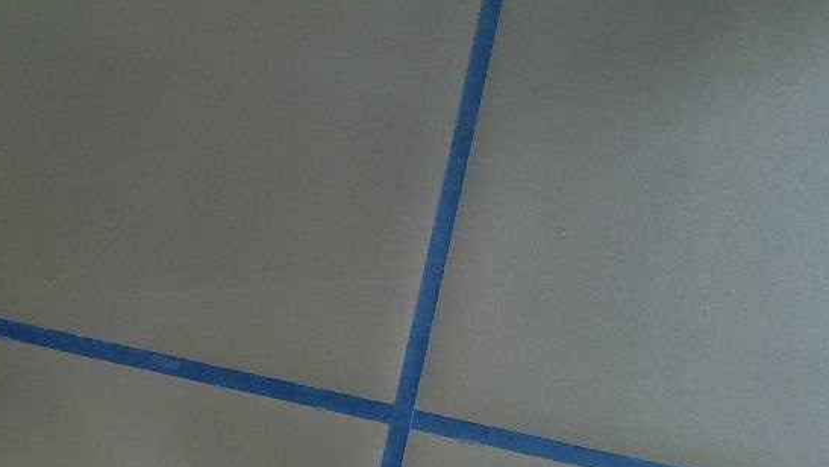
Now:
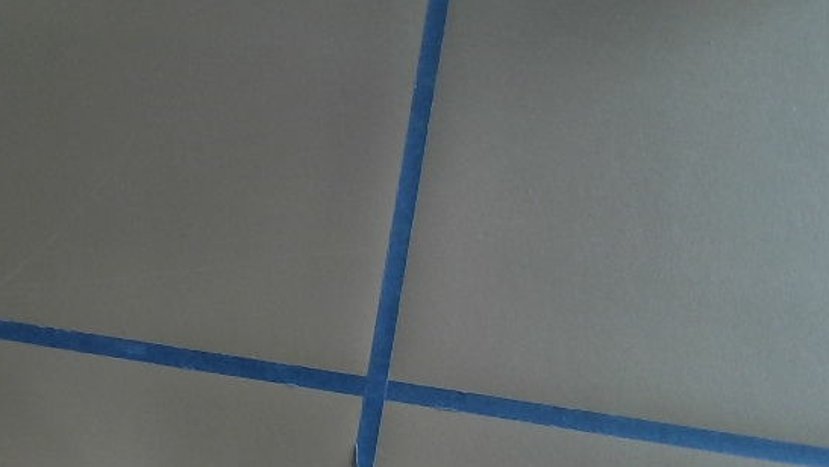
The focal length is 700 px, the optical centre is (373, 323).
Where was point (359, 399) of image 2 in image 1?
[385, 426]
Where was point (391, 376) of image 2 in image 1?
[418, 406]
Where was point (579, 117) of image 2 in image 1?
[615, 165]
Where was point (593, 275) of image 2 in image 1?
[620, 319]
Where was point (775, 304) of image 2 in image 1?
[797, 358]
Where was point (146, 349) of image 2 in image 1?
[180, 364]
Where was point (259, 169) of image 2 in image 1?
[301, 196]
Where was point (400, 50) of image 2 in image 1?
[445, 90]
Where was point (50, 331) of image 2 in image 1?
[88, 341]
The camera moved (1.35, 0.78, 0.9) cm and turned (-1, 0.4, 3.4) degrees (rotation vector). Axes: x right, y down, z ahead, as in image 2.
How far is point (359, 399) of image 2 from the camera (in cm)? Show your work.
In image 1: (385, 426)
Lens distortion: small
With the camera's turn undone = (385, 426) rotated by (1, -0.4, -3.4) degrees = (386, 413)
Parallax in x = 386 - 359 = 27 px
Pixels from centre = 386 - 373 = 13 px
Depth = (focal length * move right - pixels from centre * move ahead) / parallax = (700 * 1.35 - 13 * 0.9) / 27 = (945 - 11.7) / 27 = 933.3 / 27 = 34.6 cm
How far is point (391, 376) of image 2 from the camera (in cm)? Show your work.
In image 1: (418, 406)
Lens distortion: small
With the camera's turn undone = (418, 406) rotated by (1, -0.4, -3.4) degrees = (417, 391)
Parallax in x = 417 - 391 = 26 px
Pixels from centre = 417 - 373 = 44 px
Depth = (focal length * move right - pixels from centre * move ahead) / parallax = (700 * 1.35 - 44 * 0.9) / 26 = (945 - 39.6) / 26 = 905.4 / 26 = 34.8 cm
